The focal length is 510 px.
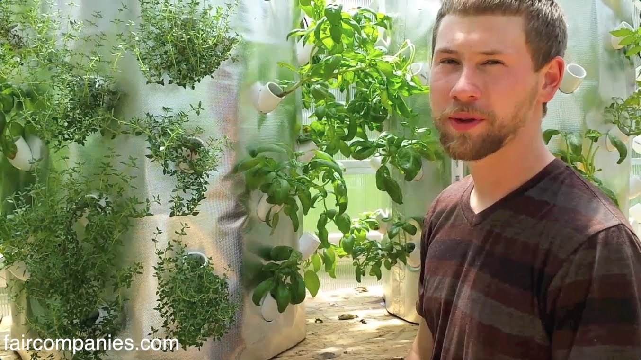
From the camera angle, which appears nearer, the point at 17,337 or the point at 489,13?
the point at 489,13

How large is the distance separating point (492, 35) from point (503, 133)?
13 centimetres

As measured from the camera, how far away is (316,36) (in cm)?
121

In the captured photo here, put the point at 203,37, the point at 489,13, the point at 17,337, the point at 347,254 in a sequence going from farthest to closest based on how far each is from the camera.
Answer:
the point at 347,254 > the point at 17,337 > the point at 203,37 > the point at 489,13

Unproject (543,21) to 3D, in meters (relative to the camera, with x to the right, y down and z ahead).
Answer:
(0.31, -0.22, 0.70)

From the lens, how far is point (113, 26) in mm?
1075

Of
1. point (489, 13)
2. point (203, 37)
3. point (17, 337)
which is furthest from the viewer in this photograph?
point (17, 337)

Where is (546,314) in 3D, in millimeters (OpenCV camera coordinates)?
(288, 171, 649)

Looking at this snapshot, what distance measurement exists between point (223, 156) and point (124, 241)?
281mm

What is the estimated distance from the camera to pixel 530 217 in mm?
688

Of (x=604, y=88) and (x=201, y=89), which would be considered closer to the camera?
(x=201, y=89)

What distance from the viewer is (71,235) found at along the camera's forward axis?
1041mm

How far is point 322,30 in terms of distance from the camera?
4.19ft

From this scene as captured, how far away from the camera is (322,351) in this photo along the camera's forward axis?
1.33m

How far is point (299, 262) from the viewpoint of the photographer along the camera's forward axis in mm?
1308

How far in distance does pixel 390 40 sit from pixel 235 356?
988 millimetres

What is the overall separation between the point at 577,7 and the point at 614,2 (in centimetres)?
14

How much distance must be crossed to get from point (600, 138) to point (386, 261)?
2.16 ft

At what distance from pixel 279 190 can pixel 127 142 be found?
1.12 feet

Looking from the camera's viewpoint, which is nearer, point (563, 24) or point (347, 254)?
point (563, 24)

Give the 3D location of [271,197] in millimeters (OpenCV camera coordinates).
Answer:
(-112, 40, 1148)

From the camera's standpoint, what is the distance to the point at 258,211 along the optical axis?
1.22 meters

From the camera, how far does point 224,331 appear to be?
1.11m
